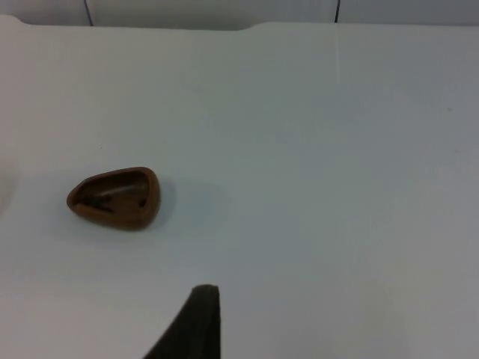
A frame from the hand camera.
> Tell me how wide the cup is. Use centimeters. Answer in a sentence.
The cup measures 9.0 centimetres across.
